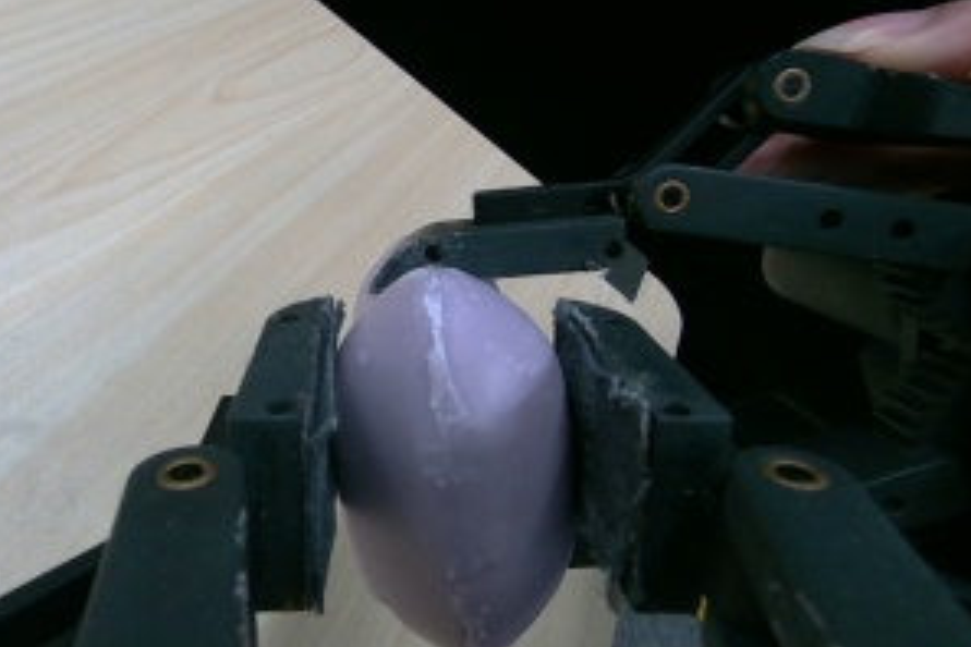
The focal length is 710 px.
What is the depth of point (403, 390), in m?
0.084
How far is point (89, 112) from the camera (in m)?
0.275
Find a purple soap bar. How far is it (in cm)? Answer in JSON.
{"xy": [449, 472], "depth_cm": 8.0}
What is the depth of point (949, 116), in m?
0.083
